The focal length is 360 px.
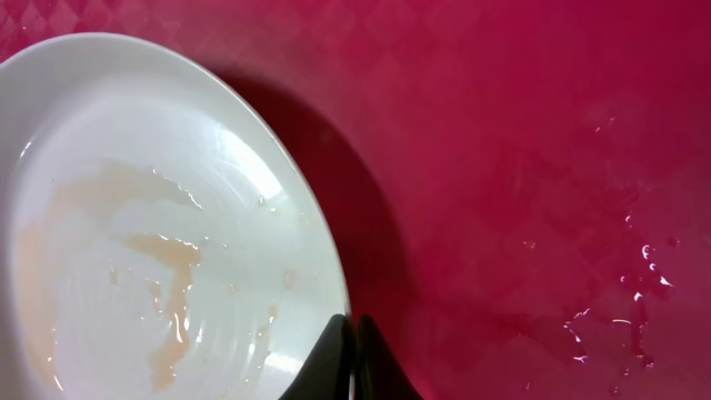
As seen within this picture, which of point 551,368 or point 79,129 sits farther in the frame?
point 79,129

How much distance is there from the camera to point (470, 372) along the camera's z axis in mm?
106

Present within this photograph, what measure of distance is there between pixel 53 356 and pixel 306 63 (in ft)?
0.52

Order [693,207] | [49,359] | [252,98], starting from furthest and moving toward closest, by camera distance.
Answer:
1. [49,359]
2. [252,98]
3. [693,207]

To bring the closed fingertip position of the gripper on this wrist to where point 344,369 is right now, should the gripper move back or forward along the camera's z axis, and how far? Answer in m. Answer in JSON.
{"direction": "back", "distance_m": 0.023}

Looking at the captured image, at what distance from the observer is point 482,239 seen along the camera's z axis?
102mm

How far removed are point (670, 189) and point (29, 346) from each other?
23.0cm

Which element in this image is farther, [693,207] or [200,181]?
[200,181]

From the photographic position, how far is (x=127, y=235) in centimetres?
13.3

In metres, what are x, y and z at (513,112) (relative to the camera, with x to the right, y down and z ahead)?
(0.044, -0.023, 0.097)

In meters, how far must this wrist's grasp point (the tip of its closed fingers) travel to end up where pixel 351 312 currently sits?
0.02

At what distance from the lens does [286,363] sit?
11.8cm

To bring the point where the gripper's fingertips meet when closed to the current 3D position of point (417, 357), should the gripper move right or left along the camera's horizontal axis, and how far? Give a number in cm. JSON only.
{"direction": "right", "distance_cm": 2.0}

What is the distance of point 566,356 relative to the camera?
0.322 ft

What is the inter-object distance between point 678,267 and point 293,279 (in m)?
0.10

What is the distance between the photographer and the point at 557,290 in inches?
3.83

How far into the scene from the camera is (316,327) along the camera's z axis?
113mm

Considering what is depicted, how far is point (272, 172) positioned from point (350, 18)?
0.171ft

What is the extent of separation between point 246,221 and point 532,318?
0.296ft

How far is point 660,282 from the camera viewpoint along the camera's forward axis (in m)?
0.09

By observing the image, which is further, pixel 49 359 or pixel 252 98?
pixel 49 359

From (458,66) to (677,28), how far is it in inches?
1.97

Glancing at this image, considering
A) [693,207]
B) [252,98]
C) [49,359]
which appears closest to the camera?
[693,207]

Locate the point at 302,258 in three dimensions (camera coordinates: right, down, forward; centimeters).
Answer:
(-1.5, 1.9, 11.2)

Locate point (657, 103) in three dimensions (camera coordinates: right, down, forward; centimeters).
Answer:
(7.5, -2.3, 8.7)

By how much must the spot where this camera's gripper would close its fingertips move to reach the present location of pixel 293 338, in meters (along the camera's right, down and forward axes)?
(-0.019, 0.010, 0.022)

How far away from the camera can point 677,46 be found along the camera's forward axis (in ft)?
0.28
